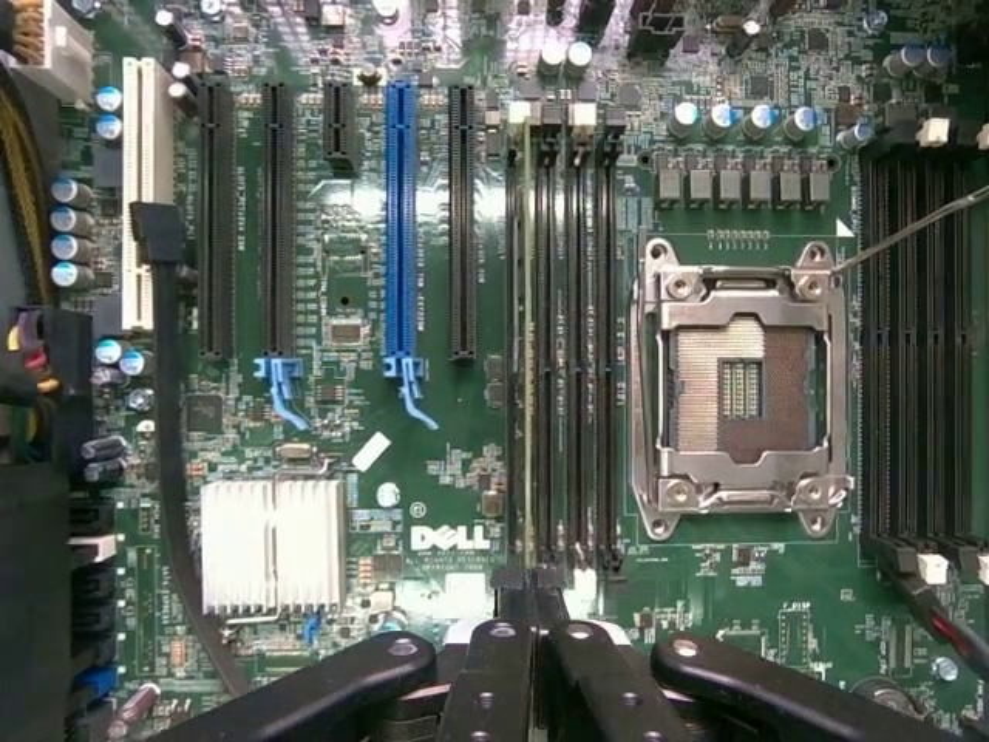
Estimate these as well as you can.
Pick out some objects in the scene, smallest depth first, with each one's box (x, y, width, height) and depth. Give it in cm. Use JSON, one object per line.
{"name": "black flat cable", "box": [130, 203, 120, 493], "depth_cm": 18.3}
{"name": "silver heatsink", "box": [201, 479, 145, 135], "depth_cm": 19.5}
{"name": "green computer motherboard", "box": [79, 0, 910, 736], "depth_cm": 20.7}

